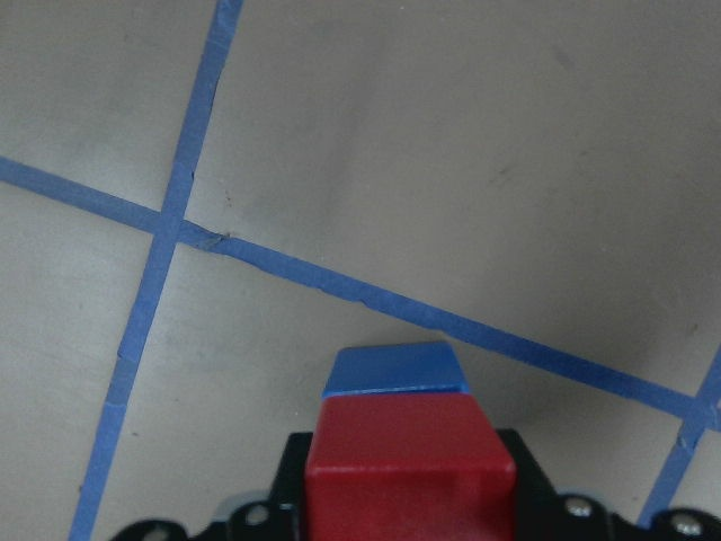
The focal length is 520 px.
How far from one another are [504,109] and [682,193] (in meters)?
0.079

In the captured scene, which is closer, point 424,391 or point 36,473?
point 424,391

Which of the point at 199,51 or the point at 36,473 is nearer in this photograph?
the point at 199,51

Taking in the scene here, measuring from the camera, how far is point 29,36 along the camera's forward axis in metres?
0.212

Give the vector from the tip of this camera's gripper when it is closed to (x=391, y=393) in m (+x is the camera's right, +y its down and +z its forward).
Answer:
(-0.003, -0.019, 0.007)

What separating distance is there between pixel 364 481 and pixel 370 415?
28 mm

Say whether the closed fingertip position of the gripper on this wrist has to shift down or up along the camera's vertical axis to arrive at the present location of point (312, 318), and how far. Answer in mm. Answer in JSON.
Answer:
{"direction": "up", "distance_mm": 38}

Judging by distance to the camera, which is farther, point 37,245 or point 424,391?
point 37,245

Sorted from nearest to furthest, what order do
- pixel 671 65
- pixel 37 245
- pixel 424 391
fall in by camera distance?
pixel 424 391 → pixel 671 65 → pixel 37 245

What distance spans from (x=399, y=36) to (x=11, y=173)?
0.172 meters

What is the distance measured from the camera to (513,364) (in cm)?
22.1

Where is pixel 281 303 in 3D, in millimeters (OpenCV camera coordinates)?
(-37, 16, 222)

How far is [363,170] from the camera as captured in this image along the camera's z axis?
0.213 m

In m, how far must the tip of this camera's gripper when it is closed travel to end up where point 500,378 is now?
0.078

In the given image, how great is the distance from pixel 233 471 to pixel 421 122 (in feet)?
0.567

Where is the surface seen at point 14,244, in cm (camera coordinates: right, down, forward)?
(-15.3, -1.0, 22.4)

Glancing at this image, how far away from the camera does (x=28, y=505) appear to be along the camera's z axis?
242 mm

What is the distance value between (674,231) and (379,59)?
137 millimetres

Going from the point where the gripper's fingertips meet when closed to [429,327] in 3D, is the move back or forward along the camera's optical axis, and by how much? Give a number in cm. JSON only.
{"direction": "forward", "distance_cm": 6.1}

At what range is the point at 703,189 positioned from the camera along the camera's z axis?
207mm

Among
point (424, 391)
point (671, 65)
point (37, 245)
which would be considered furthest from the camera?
point (37, 245)

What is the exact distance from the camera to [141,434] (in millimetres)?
234

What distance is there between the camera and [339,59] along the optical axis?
0.207 meters

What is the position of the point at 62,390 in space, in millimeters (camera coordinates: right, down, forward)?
(-137, 55, 233)

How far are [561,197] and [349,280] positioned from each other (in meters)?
0.093

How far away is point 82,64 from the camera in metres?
0.212

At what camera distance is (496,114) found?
207 millimetres
